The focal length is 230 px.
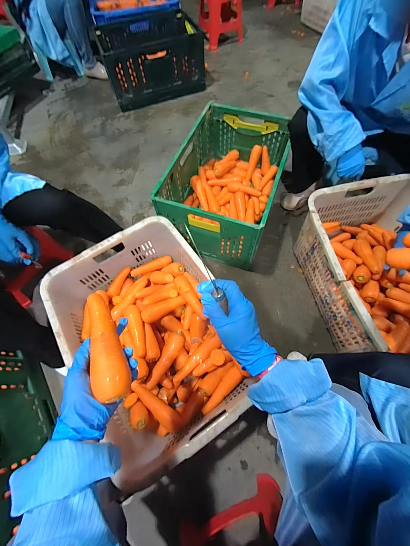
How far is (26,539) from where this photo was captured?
0.783 ft

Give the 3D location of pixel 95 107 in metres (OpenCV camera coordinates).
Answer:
(-0.766, -1.162, 1.582)

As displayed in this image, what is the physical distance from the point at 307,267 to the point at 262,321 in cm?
26.9

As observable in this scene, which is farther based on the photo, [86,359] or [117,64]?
[117,64]

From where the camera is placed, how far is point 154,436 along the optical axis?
673mm

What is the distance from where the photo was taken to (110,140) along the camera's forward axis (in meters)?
1.415

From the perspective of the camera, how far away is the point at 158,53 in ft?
4.648

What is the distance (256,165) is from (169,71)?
0.936 meters

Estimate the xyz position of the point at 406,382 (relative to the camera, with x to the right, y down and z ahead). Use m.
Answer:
(0.348, 0.188, 0.390)

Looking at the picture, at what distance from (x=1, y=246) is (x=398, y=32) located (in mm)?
1197

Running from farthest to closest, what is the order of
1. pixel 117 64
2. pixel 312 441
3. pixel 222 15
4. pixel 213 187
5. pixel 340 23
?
pixel 222 15
pixel 117 64
pixel 213 187
pixel 340 23
pixel 312 441

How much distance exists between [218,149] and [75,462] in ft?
4.244

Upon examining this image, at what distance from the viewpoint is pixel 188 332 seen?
0.760 metres

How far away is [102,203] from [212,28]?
178.0 centimetres

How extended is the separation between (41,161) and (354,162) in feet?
5.219

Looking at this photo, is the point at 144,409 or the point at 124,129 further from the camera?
the point at 124,129

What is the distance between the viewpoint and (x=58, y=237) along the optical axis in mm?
1010

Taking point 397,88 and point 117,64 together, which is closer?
point 397,88

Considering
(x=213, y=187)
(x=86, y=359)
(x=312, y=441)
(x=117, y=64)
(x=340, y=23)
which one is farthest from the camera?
(x=117, y=64)

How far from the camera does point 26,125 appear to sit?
5.043 feet

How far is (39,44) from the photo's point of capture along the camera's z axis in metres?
1.594

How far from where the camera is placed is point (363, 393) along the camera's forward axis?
1.470ft

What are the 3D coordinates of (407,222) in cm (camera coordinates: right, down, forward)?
(61.9, -15.4, 68.9)
